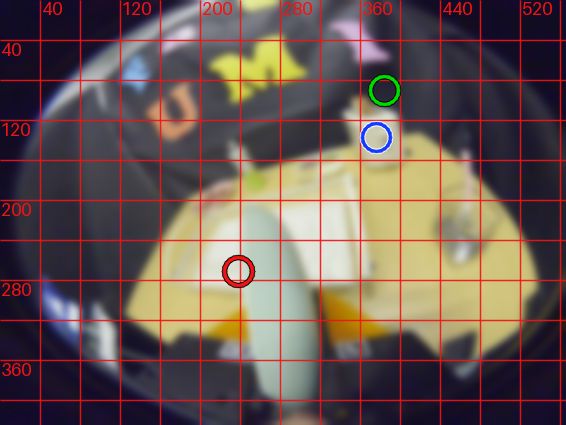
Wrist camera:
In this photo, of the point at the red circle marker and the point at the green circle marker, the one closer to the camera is the point at the red circle marker.
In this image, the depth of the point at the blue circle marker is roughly 41 cm.
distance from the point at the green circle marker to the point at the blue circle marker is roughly 44 cm
